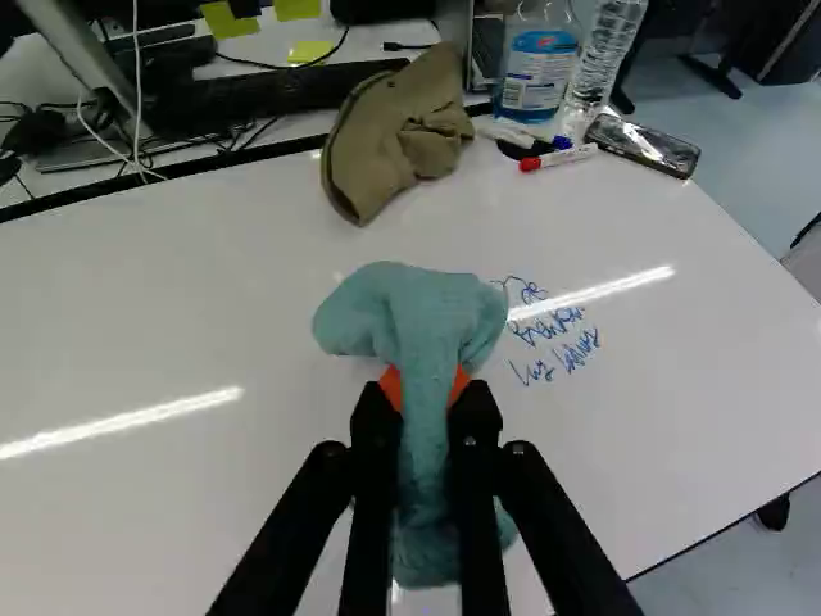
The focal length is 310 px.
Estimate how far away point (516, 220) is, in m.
0.397
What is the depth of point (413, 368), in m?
0.130
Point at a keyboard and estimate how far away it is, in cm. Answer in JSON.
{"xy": [195, 108], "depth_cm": 45.3}
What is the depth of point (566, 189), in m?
0.424
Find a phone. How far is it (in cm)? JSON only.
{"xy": [662, 153], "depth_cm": 44.4}
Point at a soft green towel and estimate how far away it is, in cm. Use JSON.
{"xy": [429, 321], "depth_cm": 13.9}
